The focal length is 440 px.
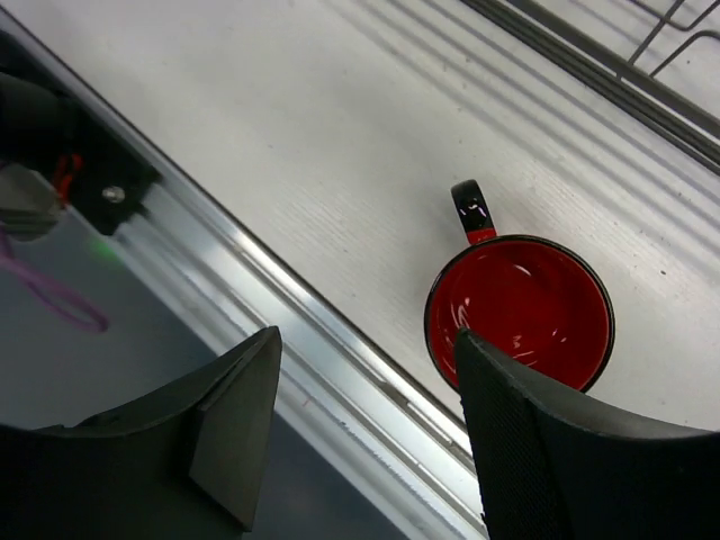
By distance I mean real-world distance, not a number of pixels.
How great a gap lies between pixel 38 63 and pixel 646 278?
489 mm

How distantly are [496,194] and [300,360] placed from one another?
18.1 centimetres

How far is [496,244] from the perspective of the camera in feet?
0.699

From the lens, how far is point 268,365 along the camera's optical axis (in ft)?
0.430

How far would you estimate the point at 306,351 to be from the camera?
32.6 cm

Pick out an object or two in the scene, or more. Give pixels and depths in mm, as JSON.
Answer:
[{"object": "red mug", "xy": [520, 308], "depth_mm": 283}, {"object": "metal rail", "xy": [281, 281], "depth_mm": 327}]

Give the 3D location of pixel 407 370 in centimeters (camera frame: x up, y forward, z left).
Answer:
(-6.6, 31.2, -2.7)

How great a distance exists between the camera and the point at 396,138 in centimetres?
30.2

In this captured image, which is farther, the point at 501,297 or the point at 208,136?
the point at 208,136

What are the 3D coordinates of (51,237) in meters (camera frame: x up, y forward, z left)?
(0.034, 0.377, 0.274)

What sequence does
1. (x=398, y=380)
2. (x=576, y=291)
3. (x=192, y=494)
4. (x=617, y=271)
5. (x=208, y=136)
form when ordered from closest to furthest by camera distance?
(x=192, y=494) < (x=576, y=291) < (x=617, y=271) < (x=398, y=380) < (x=208, y=136)

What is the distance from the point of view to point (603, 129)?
0.885 ft

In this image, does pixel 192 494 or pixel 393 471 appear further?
pixel 393 471

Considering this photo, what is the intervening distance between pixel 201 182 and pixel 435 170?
0.590 feet

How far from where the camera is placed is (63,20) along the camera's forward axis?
1.195 feet

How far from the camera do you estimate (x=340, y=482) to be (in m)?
0.328

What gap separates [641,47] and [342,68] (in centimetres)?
18.7

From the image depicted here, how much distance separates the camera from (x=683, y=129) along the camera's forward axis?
10.14 inches
